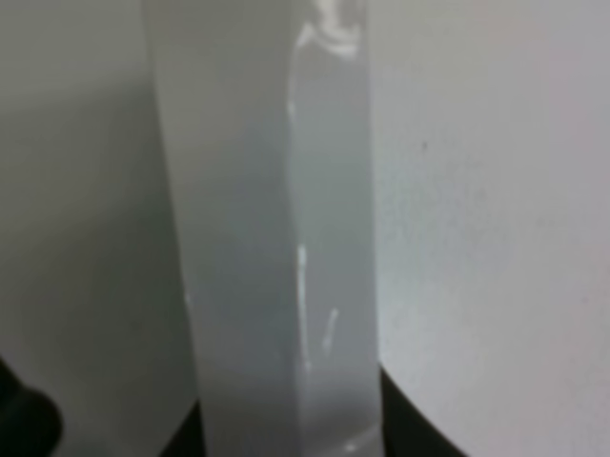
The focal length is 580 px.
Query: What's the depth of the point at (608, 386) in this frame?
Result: Close to 17.5 cm.
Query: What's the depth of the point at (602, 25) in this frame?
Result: Close to 16.5 cm.
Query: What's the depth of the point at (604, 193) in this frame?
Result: Close to 16.9 cm.
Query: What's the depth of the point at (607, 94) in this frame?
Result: Close to 16.7 cm.
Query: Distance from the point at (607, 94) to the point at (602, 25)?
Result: I'd say 1.9 cm.
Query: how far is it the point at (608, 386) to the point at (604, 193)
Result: Best guess: 5.8 cm.
